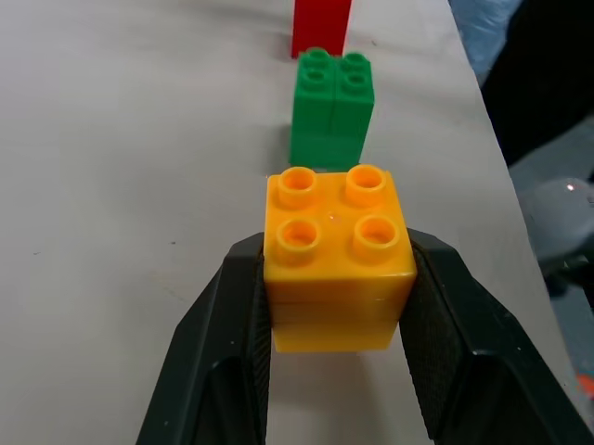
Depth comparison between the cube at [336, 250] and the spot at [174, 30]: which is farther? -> The spot at [174, 30].
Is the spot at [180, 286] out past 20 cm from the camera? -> No.
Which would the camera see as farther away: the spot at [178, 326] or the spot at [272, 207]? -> The spot at [272, 207].
